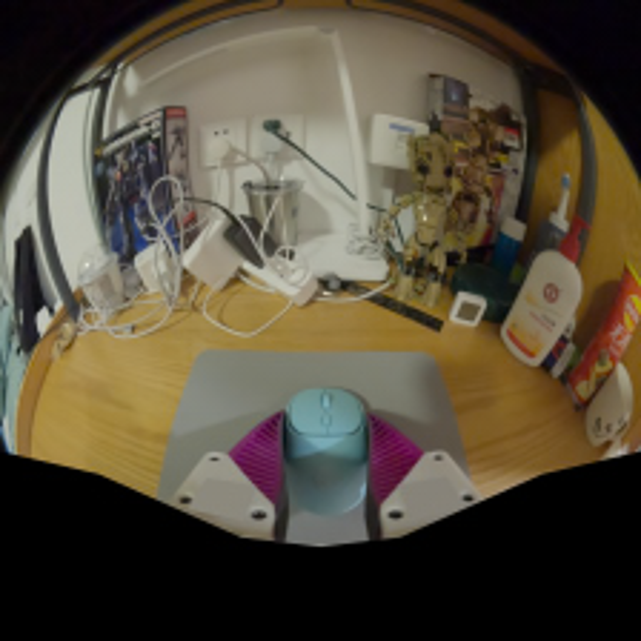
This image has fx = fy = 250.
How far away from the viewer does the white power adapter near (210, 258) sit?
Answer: ~306 millimeters
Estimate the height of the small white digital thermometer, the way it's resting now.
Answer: ~40 millimeters
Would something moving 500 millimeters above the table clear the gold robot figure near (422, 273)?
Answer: Yes
